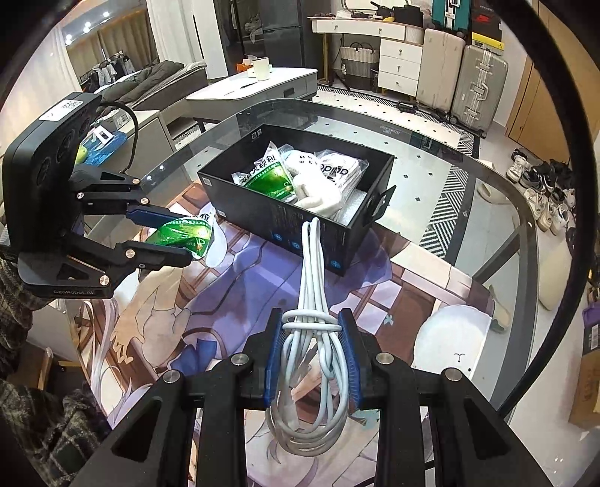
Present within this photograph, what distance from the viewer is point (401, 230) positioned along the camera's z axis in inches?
30.27

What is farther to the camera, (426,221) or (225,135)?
(426,221)

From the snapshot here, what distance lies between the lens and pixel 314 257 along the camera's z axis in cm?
12.8

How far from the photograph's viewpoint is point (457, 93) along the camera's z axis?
1.102m

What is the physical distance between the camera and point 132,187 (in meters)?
0.151

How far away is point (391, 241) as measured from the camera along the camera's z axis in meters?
0.241

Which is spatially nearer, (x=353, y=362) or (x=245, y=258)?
(x=353, y=362)

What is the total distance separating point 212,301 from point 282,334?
0.446ft

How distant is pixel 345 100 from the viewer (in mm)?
1461

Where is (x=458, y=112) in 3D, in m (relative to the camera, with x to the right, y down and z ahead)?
(1.119, -1.114, 1.208)

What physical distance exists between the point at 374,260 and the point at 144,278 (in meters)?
0.271

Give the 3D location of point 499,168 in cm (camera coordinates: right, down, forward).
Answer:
(120.7, -58.3, 101.5)

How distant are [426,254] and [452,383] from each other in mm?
193

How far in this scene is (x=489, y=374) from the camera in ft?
1.666

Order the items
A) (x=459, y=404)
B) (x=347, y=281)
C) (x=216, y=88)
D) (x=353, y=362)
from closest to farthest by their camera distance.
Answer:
(x=459, y=404), (x=353, y=362), (x=347, y=281), (x=216, y=88)

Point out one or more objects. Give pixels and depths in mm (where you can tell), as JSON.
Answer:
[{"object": "mat", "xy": [233, 285], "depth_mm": 222}, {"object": "box", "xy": [263, 210], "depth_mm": 202}, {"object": "cable", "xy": [313, 318]}]

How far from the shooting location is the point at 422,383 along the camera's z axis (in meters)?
0.067

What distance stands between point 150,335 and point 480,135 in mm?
2062
